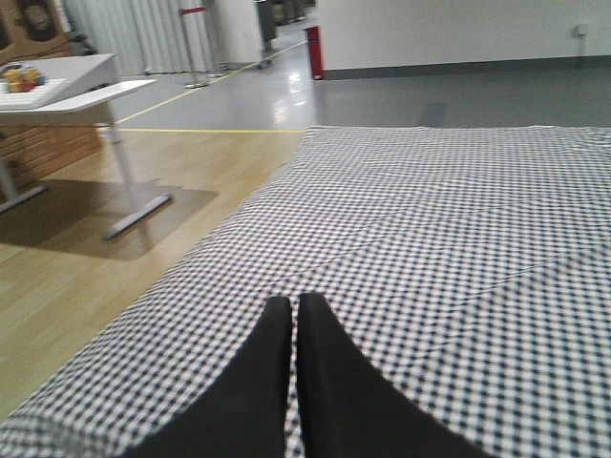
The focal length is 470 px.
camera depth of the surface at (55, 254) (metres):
2.30
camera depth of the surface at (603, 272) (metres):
0.84
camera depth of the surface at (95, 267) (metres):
2.12
